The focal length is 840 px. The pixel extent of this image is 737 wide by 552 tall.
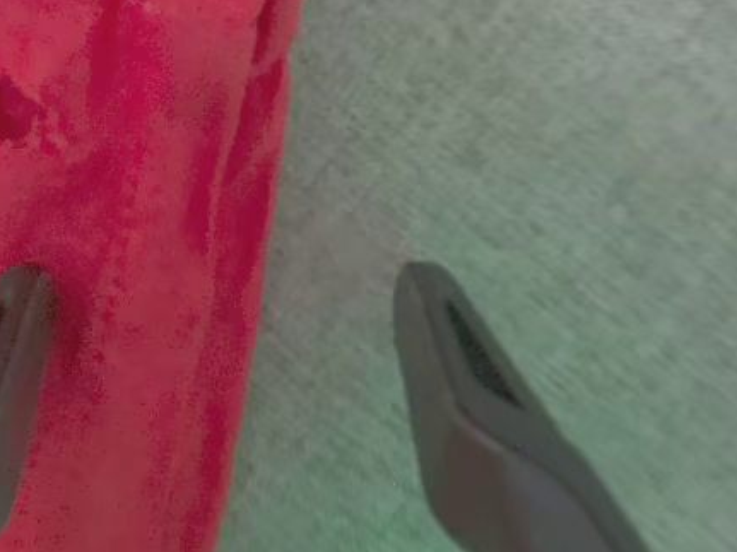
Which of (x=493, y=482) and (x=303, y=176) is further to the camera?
(x=303, y=176)

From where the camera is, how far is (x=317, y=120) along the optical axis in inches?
4.57

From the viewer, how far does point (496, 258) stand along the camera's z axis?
0.411 feet

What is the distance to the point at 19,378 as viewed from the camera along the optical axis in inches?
3.41

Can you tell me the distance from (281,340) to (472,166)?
3.6 centimetres

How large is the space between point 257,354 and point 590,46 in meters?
0.064

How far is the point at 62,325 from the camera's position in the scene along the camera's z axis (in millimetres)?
103

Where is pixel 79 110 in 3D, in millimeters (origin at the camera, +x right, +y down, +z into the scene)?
(-36, -20, 101)

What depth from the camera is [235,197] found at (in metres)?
0.109

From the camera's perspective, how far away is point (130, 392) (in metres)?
0.108

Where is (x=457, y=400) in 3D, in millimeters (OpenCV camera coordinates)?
(8, 12, 90)

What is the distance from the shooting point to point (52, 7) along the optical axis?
98mm

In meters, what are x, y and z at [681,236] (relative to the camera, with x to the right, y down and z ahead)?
(0.044, -0.006, 0.132)

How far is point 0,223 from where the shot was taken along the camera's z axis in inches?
4.00

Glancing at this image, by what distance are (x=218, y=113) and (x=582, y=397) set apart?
6.6 cm

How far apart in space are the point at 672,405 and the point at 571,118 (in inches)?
1.72

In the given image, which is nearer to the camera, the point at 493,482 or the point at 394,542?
the point at 493,482

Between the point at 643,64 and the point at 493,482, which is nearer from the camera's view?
the point at 493,482

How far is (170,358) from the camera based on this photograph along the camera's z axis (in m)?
0.108

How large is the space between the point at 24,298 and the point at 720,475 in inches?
4.04
